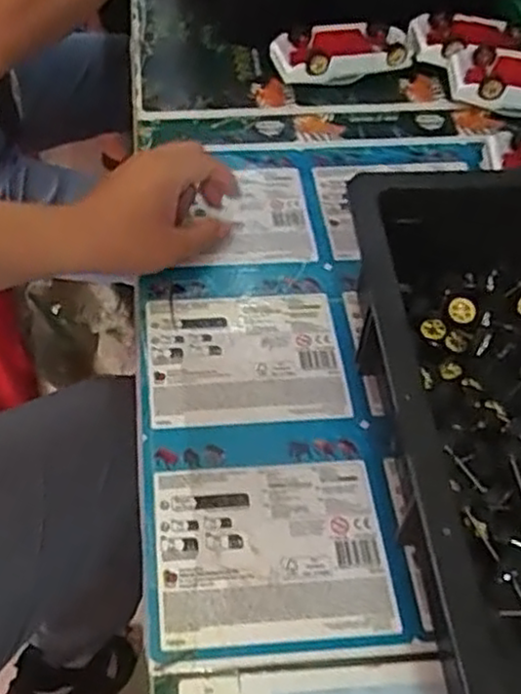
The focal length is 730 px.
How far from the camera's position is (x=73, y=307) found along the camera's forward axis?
118.0cm

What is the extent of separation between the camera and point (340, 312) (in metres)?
0.54

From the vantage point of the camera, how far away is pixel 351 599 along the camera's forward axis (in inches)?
16.03

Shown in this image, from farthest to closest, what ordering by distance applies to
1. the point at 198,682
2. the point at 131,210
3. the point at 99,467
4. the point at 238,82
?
1. the point at 238,82
2. the point at 99,467
3. the point at 131,210
4. the point at 198,682

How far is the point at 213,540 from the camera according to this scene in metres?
0.42

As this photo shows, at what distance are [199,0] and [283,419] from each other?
46.6cm

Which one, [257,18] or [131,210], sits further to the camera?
[257,18]

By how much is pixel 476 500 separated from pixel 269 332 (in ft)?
0.60

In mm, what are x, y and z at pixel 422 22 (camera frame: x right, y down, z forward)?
(151, -304, 719)

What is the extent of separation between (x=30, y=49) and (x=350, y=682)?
58.1 cm

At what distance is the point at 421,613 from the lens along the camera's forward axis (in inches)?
16.11

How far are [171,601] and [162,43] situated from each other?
54.6 centimetres

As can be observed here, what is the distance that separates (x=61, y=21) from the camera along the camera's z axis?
0.65 metres

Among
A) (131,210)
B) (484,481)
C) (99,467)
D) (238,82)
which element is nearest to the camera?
(484,481)

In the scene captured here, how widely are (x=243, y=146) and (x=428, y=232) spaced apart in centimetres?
21.1

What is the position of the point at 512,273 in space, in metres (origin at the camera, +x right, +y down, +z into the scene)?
(0.178, -0.051, 0.535)

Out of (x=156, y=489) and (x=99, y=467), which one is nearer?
(x=156, y=489)

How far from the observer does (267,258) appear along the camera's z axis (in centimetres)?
56.0

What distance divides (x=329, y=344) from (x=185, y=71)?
32.7 cm

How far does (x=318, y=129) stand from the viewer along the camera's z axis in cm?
66.0

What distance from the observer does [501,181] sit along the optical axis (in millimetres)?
505

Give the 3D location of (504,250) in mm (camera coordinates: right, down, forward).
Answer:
(171, -66, 530)

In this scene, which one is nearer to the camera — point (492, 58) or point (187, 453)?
point (187, 453)
